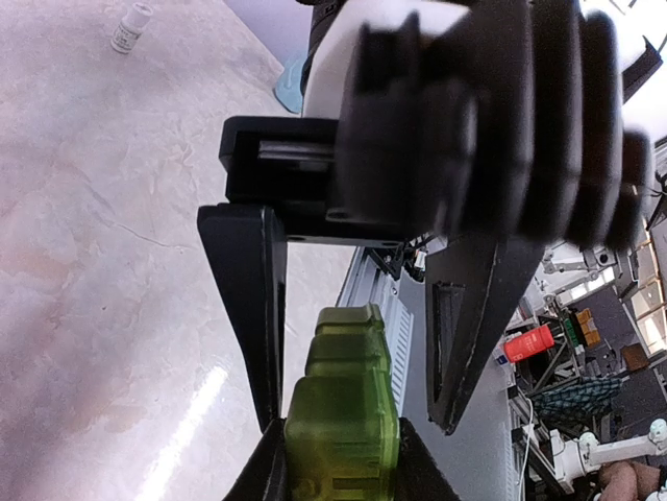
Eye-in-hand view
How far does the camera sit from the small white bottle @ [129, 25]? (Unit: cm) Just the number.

27.7

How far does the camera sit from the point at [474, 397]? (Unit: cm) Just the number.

56.3

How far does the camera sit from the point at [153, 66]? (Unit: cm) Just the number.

33.2

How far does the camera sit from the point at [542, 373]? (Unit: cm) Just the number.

323.6

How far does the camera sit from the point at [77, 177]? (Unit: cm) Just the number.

21.5

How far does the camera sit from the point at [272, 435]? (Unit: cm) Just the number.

8.1

